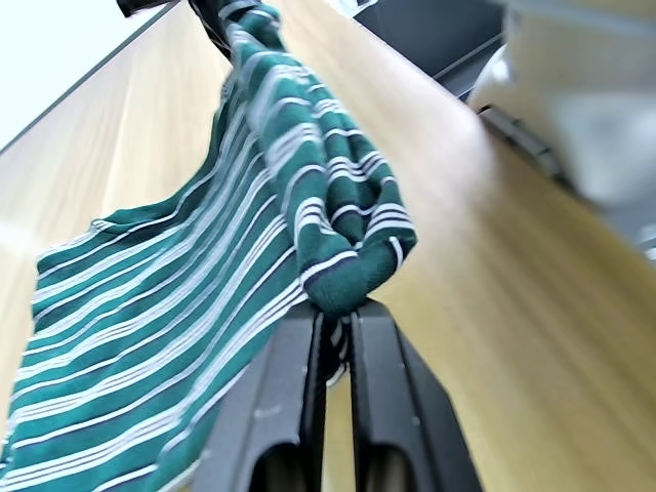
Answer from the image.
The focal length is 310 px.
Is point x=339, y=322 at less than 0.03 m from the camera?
Nope
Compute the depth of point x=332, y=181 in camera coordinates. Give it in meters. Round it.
Around 0.11 m.
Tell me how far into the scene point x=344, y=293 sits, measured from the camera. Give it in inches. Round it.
It's 3 in away.
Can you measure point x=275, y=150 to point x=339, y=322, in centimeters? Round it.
roughly 7 cm
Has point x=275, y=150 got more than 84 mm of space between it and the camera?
Yep
